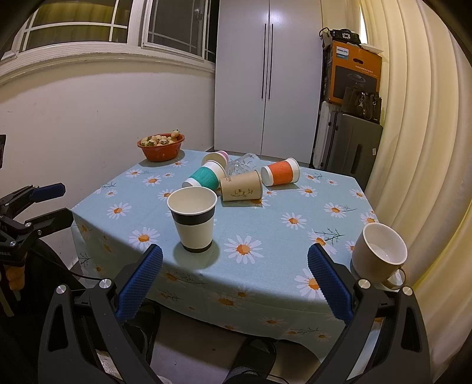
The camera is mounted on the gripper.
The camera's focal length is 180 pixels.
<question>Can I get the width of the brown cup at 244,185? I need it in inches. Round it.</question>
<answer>2</answer>
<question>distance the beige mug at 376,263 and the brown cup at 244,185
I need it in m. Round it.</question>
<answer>0.30</answer>
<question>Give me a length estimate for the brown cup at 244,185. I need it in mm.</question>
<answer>88</answer>
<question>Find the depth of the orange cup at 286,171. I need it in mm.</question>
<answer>464</answer>
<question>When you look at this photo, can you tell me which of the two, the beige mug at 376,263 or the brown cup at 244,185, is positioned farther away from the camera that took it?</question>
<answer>brown cup</answer>
